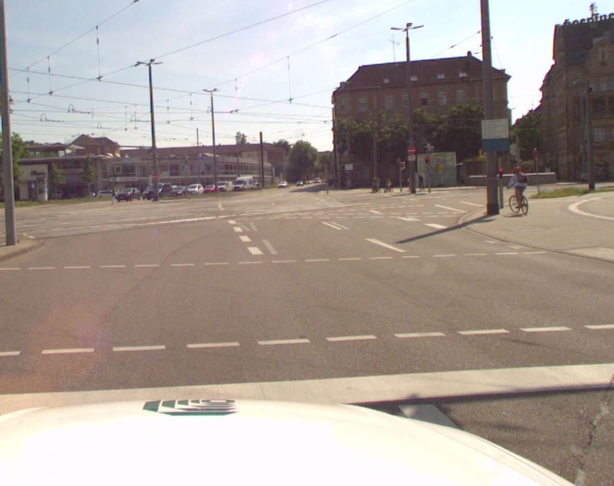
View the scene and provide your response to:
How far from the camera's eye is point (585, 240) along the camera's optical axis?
15.3 metres

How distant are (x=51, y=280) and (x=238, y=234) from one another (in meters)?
8.99

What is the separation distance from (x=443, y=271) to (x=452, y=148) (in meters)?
75.3

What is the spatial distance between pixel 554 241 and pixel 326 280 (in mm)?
8081

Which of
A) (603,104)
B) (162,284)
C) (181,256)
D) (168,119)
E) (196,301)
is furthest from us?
(603,104)

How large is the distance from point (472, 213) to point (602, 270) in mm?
14613

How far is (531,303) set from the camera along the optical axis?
312 inches

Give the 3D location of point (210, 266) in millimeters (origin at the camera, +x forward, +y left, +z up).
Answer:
(10941, 1934, -455)

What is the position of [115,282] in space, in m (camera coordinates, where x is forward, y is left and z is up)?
(8.79, 3.13, -0.65)

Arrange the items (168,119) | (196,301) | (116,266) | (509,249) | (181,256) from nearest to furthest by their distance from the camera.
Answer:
1. (196,301)
2. (116,266)
3. (181,256)
4. (509,249)
5. (168,119)

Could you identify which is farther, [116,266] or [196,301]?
[116,266]

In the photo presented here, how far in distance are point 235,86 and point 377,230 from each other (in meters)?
15.7

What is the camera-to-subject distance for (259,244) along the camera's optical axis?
14998mm

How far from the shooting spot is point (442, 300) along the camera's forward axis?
795cm

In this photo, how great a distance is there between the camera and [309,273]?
10007 mm

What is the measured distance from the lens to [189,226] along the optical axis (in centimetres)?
2015

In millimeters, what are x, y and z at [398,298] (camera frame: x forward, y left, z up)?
(7969, -1096, -697)

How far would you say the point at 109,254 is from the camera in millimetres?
12536

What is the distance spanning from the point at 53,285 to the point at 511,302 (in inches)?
255

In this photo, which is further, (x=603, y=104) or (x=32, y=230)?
(x=603, y=104)

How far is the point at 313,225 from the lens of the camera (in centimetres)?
2090

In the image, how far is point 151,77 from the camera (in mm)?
52562

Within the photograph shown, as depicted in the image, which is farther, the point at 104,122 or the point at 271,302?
the point at 104,122
